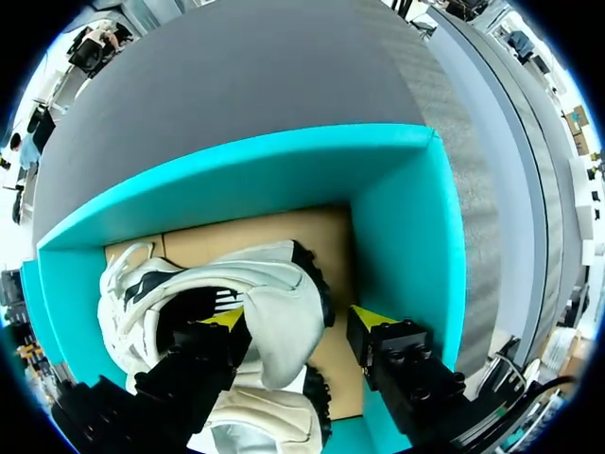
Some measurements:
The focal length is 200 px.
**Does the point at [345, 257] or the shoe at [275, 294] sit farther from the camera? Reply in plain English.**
The point at [345, 257] is further.

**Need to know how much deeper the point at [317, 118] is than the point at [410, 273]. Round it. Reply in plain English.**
About 11 centimeters.

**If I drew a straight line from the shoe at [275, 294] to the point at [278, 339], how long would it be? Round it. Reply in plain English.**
Close to 2 centimeters.

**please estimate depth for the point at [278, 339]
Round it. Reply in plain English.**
About 7 centimeters from the camera.

